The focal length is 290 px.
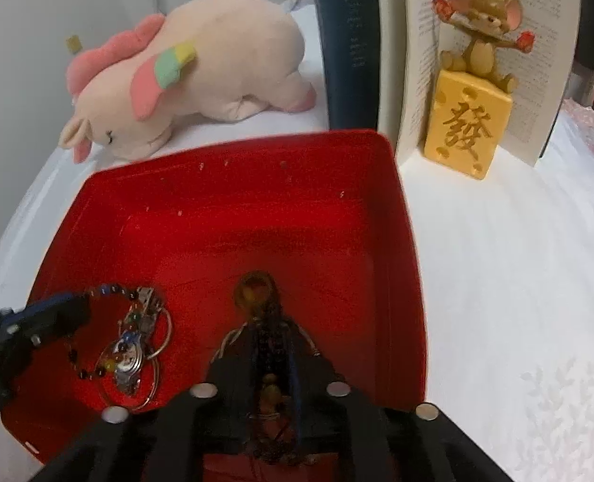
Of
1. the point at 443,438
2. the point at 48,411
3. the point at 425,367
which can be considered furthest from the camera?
the point at 48,411

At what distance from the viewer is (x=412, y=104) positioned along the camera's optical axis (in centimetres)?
19.3

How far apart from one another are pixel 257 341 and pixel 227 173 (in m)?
0.142

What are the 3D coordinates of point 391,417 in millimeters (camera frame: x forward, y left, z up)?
(70, -29, -50)

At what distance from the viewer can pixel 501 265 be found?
17.8cm

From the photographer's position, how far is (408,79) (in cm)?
16.7

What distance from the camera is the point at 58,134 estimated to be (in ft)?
2.962

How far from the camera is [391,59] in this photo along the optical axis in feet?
0.534

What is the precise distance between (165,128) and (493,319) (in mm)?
378

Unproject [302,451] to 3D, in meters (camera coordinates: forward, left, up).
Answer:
(0.062, -0.003, -0.055)

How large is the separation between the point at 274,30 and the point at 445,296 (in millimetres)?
279

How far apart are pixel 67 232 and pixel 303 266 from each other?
0.196 metres

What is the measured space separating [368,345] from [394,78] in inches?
7.09

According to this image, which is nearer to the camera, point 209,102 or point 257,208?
point 257,208

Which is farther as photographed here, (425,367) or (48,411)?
(48,411)

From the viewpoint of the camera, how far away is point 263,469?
129 mm

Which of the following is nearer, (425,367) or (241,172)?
(425,367)

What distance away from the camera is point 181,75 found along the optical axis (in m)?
0.235

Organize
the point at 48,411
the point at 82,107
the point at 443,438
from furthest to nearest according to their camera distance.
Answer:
the point at 82,107 > the point at 48,411 > the point at 443,438

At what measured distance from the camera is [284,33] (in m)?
0.241

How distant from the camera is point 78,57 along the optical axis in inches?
7.96

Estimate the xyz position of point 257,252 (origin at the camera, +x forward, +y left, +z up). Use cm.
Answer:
(21.6, 2.9, -0.8)
